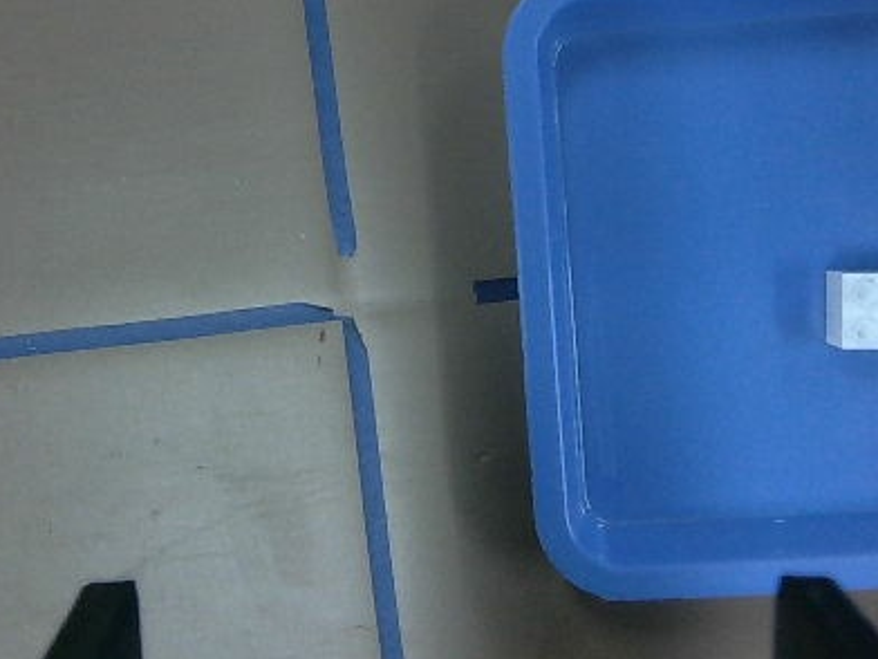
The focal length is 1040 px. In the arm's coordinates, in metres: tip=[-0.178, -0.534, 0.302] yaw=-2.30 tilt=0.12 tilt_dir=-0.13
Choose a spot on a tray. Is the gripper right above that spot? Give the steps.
Tray: at (668, 458)
Where the gripper would land: (456, 336)
Gap right in the image ≈ 0.094 m
Gap up in the image ≈ -0.056 m
Image right, in the arm's axes = (cos(yaw), sin(yaw)) = (cos(-2.30), sin(-2.30)) = (-0.666, -0.746)
Image up, in the arm's axes = (-sin(yaw), cos(yaw)) = (0.746, -0.666)
Move = gap right × image right + gap up × image up = 0.094 × (-0.666, -0.746) + (-0.056) × (0.746, -0.666) = (-0.104, -0.033) m
Target = tip + move = (-0.178, -0.534) + (-0.104, -0.033) = (-0.282, -0.567) m
Distance to move = √((-0.104)² + (-0.033)²) = 0.109 m
Lined up (within 0.02 m)? 0.109 ≥ 0.02, so no
